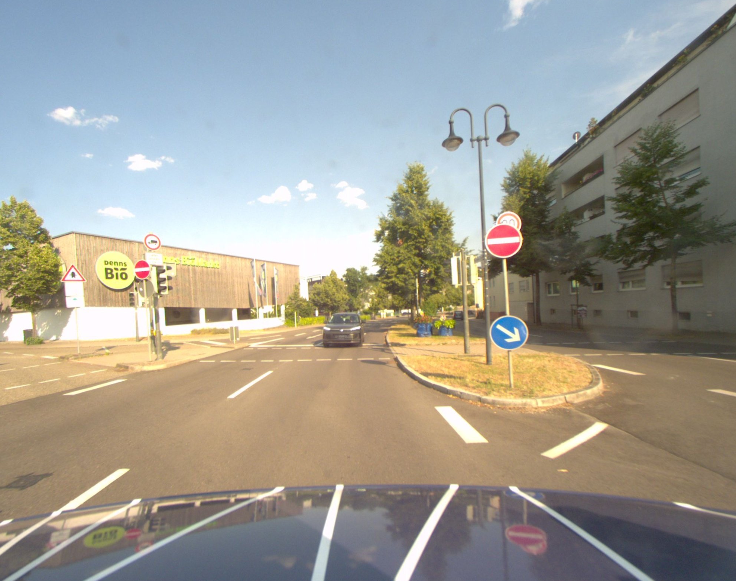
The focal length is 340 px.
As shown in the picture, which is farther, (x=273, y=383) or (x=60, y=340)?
(x=60, y=340)

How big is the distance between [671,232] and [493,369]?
13.5 meters

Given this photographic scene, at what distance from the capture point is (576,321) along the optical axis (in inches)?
1161

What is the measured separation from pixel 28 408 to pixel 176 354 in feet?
28.1

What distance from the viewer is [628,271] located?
1979 centimetres

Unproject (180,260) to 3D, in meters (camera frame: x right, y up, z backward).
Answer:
(-18.20, 2.90, -31.36)

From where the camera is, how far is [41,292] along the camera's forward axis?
20469mm

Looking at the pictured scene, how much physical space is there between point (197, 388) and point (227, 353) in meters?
7.20

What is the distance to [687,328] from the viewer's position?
62.3 ft

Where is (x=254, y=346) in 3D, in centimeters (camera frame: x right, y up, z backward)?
(-624, -304, -1771)

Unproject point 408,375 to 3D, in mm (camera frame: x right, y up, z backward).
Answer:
(945, -2092, -8267)

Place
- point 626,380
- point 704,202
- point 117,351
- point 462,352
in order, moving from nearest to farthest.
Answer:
point 626,380 → point 462,352 → point 117,351 → point 704,202

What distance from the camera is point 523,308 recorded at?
40.9m

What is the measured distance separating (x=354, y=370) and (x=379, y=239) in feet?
57.1

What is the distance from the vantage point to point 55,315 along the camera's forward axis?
81.1ft

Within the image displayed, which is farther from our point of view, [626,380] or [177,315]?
[177,315]

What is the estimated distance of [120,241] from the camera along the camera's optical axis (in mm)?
26408

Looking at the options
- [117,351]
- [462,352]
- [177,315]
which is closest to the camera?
[462,352]

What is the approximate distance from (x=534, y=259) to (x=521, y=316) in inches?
476

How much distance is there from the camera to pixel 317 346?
56.6ft

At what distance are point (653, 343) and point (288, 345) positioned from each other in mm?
16780

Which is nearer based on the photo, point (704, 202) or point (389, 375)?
point (389, 375)

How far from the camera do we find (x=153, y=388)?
7.62 metres
